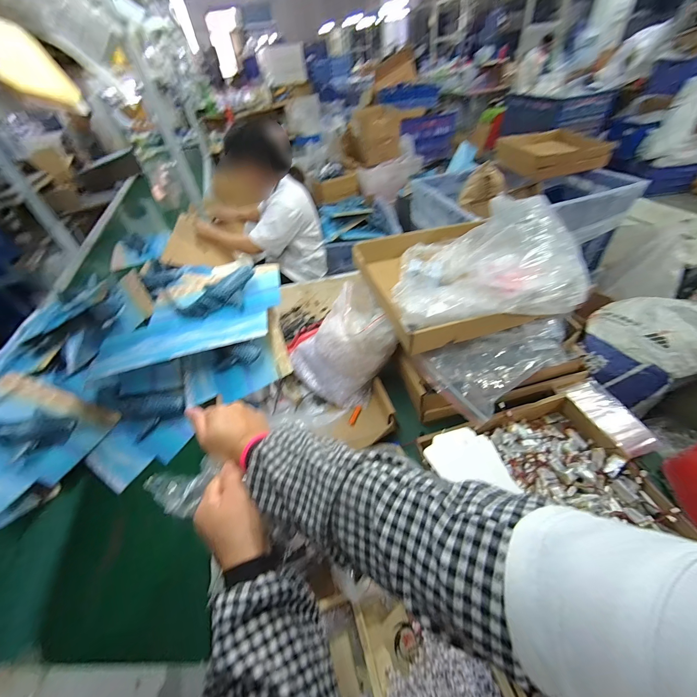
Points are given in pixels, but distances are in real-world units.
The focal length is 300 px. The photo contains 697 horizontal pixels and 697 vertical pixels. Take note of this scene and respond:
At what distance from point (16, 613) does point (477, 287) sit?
0.988m

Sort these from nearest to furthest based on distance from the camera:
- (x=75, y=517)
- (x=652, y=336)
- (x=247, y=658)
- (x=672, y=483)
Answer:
(x=247, y=658) → (x=672, y=483) → (x=75, y=517) → (x=652, y=336)

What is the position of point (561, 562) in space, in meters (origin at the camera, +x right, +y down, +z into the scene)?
(0.105, 0.106, 0.150)

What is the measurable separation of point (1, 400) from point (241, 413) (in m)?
0.802

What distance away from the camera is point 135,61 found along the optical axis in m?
1.191

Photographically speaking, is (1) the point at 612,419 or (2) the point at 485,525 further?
(1) the point at 612,419

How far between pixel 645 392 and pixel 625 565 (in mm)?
1326

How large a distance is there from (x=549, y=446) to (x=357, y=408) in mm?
391

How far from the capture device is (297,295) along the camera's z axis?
1166 millimetres

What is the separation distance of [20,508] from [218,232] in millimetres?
1150

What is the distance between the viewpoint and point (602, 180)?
4.890ft

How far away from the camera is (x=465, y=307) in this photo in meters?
0.573

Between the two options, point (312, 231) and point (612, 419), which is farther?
point (312, 231)

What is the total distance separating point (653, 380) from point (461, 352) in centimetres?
95.5

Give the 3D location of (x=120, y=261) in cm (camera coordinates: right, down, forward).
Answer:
(-110.5, -42.4, 146.5)

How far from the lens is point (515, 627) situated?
0.500 ft

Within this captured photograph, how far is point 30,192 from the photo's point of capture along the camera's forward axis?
52.61 inches

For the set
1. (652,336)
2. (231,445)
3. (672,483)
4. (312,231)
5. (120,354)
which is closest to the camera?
(231,445)

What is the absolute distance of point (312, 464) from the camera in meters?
0.277

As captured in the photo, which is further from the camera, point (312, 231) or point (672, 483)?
point (312, 231)

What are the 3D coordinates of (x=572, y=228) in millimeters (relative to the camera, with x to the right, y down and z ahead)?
(997, -533, 1344)

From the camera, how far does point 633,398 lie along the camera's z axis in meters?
1.109

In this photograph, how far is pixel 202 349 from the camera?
711mm
